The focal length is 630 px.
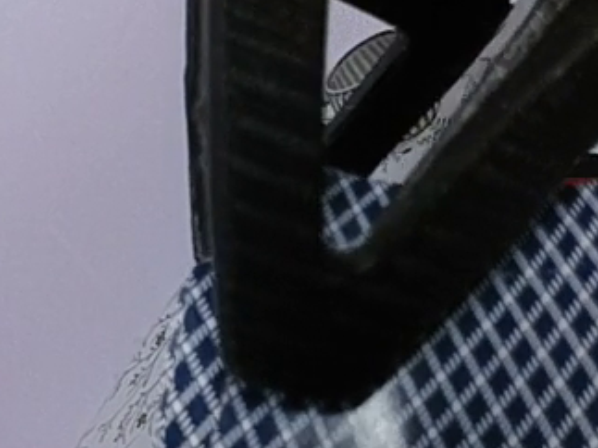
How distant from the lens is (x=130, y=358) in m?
0.644

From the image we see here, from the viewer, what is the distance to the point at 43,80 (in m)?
0.560

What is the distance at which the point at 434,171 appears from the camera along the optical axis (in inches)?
2.51

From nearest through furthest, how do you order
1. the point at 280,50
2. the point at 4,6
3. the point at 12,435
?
the point at 280,50 → the point at 4,6 → the point at 12,435

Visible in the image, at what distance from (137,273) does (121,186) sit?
9.1cm

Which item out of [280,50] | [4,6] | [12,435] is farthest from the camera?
[12,435]

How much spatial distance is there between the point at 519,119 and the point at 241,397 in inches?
1.54

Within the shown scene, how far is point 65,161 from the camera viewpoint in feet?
1.915

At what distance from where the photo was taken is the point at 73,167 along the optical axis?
0.589m

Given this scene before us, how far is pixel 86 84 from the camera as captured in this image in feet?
1.914

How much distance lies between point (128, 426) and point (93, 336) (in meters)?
0.104

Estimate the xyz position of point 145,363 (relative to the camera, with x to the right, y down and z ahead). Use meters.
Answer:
(-0.158, 0.139, 0.619)

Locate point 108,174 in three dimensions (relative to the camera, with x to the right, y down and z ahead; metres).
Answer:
(-0.190, -0.049, 0.610)

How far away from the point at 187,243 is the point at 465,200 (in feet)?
2.036

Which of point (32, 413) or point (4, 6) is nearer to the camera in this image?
point (4, 6)

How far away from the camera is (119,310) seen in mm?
632

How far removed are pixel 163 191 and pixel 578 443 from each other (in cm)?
62.2

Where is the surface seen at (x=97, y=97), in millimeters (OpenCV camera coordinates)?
(-199, -123, 592)

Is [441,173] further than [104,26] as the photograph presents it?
No

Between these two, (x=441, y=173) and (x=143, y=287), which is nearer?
(x=441, y=173)

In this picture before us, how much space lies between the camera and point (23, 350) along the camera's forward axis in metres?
0.578

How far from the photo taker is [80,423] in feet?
2.028

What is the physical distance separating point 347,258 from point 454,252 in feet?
0.036
